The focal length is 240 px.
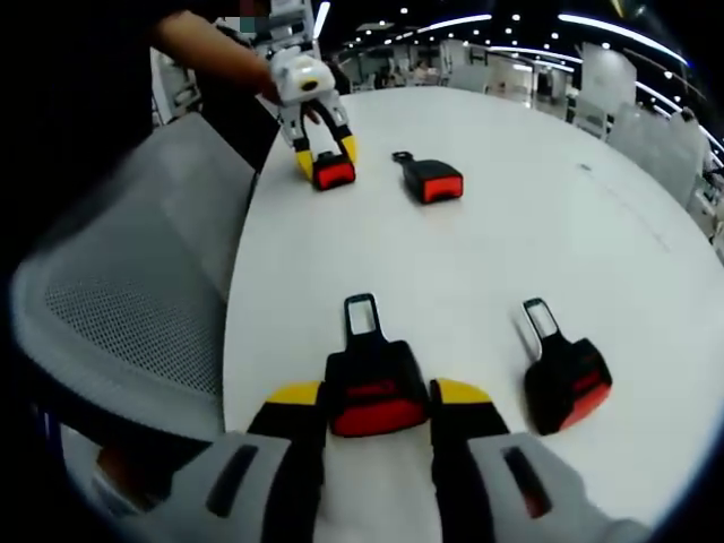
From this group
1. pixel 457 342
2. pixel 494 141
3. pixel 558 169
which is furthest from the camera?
pixel 494 141

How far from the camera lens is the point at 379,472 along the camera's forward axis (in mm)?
95

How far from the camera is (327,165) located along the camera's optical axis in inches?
10.83

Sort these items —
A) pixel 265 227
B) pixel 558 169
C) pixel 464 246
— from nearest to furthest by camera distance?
pixel 464 246 < pixel 265 227 < pixel 558 169

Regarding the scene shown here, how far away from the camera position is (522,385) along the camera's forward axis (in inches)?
4.42

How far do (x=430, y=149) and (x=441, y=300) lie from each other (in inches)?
11.81

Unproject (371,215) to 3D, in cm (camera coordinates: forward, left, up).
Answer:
(23.8, -0.2, 6.3)

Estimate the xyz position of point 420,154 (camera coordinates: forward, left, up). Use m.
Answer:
(0.336, -0.079, 0.194)

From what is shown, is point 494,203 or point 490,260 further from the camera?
point 494,203

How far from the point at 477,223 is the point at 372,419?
0.634 ft

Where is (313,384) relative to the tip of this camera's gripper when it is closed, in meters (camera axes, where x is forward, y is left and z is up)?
(-0.018, 0.032, 0.009)

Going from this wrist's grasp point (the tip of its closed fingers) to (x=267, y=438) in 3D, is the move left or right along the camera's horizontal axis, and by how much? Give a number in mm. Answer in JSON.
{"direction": "left", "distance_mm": 37}

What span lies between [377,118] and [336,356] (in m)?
0.66

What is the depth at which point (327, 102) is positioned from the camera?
274 mm

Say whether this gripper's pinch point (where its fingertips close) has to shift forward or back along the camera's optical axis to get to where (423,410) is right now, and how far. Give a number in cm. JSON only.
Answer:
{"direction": "back", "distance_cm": 2.7}

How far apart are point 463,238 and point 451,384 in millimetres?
139

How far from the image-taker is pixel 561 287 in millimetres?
149

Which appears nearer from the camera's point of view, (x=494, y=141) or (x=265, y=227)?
(x=265, y=227)

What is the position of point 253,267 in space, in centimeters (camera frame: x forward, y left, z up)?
(21.2, 11.2, 1.0)

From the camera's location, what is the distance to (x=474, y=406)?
0.08 m

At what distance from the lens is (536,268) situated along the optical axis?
6.53 inches

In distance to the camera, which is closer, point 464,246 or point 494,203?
point 464,246

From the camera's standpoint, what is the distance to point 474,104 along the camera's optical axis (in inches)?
27.32

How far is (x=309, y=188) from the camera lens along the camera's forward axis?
30.3 centimetres

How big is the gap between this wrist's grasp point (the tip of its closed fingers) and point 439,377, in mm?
37

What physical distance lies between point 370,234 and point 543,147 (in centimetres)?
47.6

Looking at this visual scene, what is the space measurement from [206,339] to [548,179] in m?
0.46
